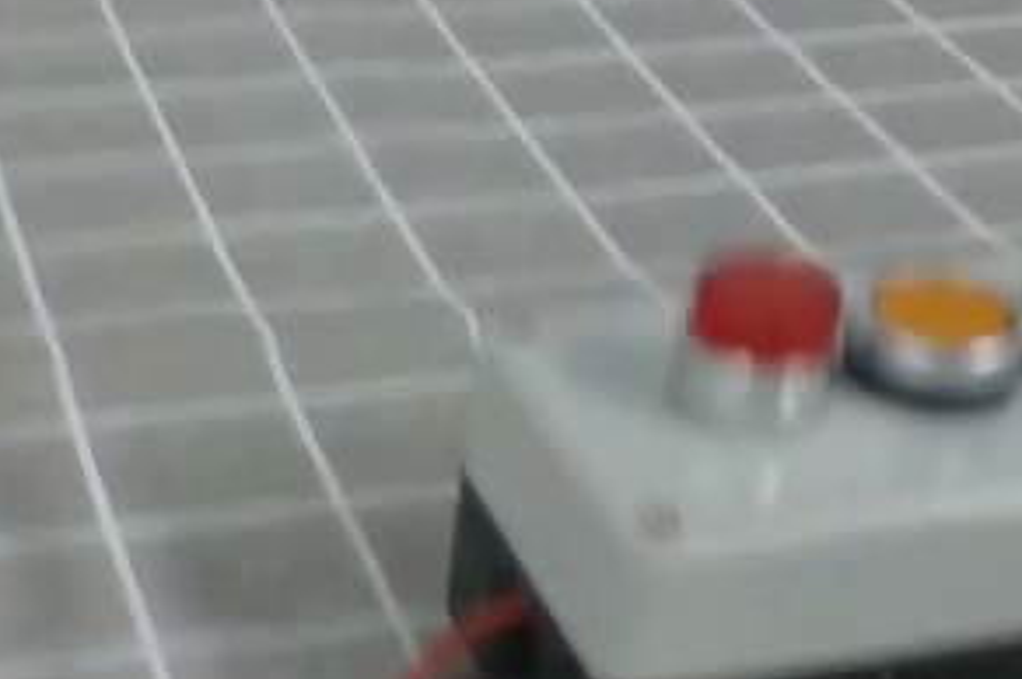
check: width of the button switch at x=757, y=344 < 4 centimeters? Answer: yes
